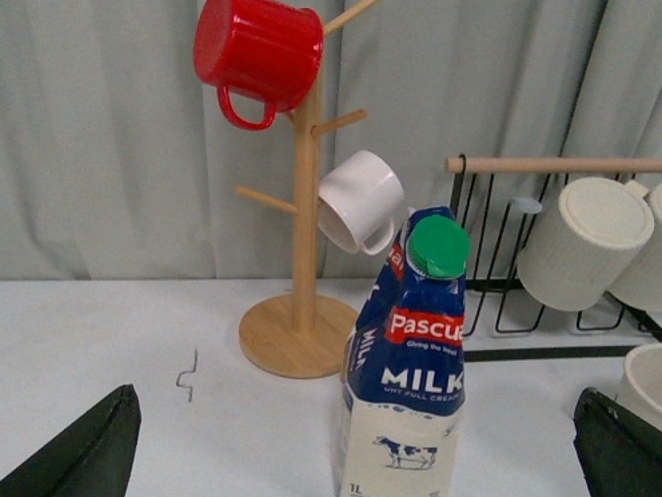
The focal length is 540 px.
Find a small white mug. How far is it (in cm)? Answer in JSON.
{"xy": [587, 237], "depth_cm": 40.6}
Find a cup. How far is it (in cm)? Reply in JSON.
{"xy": [259, 44], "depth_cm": 34.3}
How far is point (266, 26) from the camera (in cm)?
34.3
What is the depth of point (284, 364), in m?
0.476
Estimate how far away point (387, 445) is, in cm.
31.1
